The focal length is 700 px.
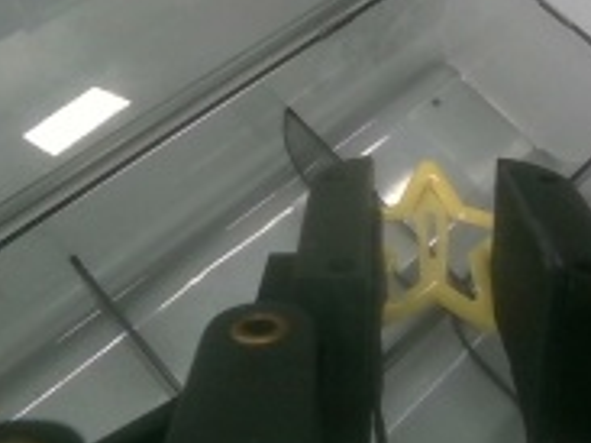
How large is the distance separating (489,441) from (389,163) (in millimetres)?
76

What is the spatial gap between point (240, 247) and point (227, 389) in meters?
0.115

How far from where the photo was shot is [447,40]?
20.0 centimetres

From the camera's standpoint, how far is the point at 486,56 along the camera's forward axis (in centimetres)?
19.0

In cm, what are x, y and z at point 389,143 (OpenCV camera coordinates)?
(2.7, -2.2, 19.4)

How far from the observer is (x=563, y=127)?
182 mm

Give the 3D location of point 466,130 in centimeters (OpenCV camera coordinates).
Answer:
(5.0, -2.6, 19.7)

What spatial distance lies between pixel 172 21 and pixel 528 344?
15.7cm

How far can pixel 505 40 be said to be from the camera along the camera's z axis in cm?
18.0

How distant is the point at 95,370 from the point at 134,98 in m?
0.073

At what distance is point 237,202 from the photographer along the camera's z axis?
0.595ft

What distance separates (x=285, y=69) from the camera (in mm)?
158

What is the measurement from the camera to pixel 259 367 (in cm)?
6.7

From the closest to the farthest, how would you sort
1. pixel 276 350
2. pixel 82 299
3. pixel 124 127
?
pixel 276 350 < pixel 82 299 < pixel 124 127

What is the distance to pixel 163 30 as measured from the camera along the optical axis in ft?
0.669

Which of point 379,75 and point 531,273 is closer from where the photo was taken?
point 531,273

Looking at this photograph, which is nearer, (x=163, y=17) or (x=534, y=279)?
(x=534, y=279)

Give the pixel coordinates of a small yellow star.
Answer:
(434, 253)
